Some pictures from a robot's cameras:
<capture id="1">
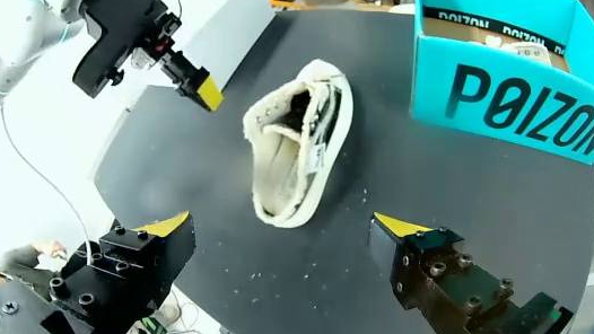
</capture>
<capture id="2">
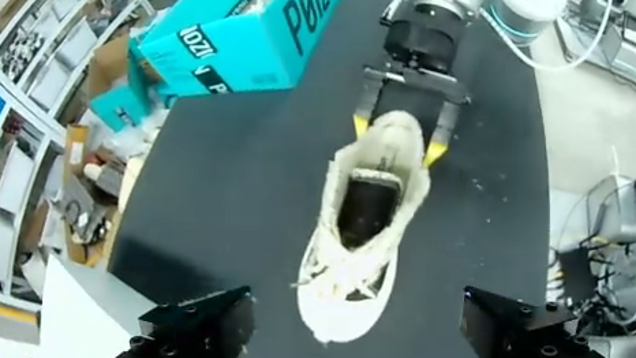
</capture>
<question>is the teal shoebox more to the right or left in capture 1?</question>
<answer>right</answer>
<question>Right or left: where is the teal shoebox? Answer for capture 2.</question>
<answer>left</answer>
